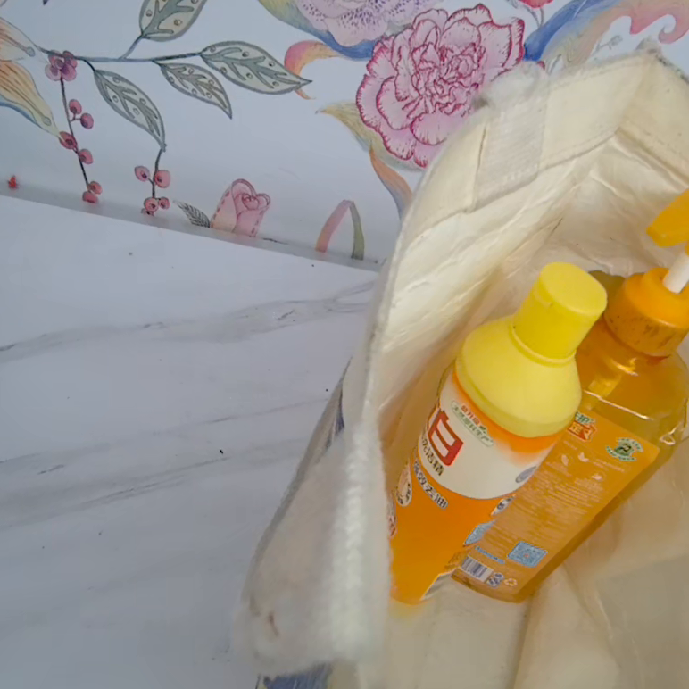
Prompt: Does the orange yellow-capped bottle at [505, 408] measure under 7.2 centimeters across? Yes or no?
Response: Yes.

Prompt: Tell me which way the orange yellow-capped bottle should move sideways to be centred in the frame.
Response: Left.

